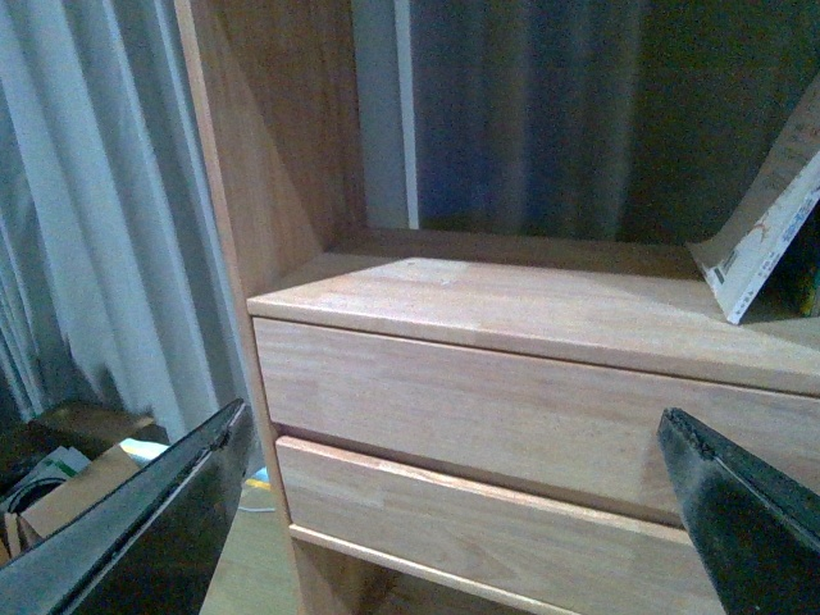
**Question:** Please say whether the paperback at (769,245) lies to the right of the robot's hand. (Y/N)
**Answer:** Y

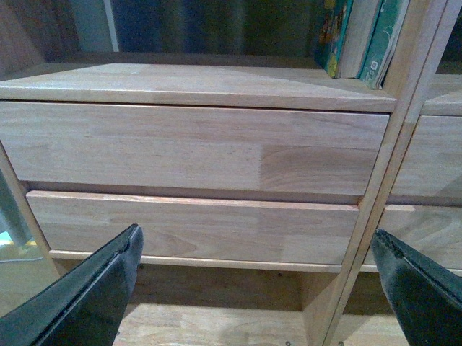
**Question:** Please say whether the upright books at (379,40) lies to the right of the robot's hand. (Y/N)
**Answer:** Y

